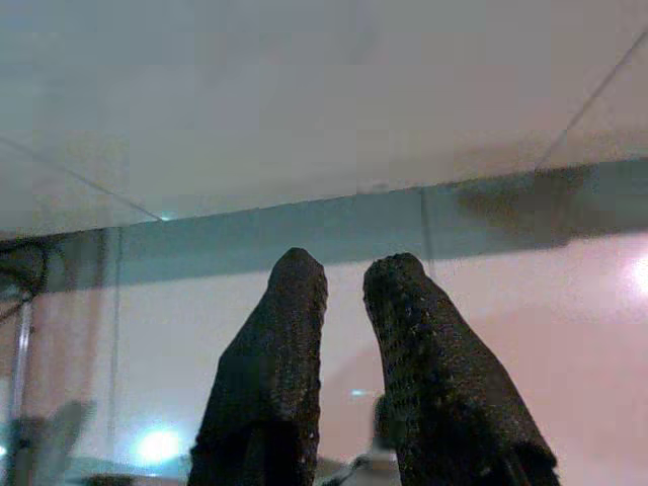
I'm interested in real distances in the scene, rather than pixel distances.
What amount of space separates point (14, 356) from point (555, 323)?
3.052 feet

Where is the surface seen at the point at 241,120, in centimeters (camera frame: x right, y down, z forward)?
(-7.8, -11.4, 38.9)

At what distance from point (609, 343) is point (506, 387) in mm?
646

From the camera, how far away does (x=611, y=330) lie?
0.574 meters

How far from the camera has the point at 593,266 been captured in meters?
0.600

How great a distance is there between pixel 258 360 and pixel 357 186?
0.545 metres

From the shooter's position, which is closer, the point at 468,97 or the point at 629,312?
the point at 468,97

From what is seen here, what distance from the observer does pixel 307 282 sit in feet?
0.266

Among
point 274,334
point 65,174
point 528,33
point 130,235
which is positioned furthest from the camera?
point 130,235

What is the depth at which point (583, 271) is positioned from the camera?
0.601 meters

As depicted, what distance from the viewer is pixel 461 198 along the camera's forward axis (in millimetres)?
647

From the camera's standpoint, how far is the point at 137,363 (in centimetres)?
70.9

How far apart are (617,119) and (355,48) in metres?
0.323

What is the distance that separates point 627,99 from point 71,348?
35.33 inches

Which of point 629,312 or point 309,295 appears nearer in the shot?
point 309,295

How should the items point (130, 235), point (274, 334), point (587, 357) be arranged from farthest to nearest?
point (130, 235)
point (587, 357)
point (274, 334)

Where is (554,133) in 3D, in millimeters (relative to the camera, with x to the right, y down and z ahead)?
(264, -121, 459)

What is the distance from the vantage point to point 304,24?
274 millimetres

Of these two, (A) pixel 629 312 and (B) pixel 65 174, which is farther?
(A) pixel 629 312

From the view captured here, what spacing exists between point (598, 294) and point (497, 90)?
398 mm

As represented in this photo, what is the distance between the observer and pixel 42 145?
421mm

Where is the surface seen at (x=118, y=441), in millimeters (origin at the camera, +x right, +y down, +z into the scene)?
(-344, 341, 682)

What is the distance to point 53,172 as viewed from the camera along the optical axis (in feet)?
1.600
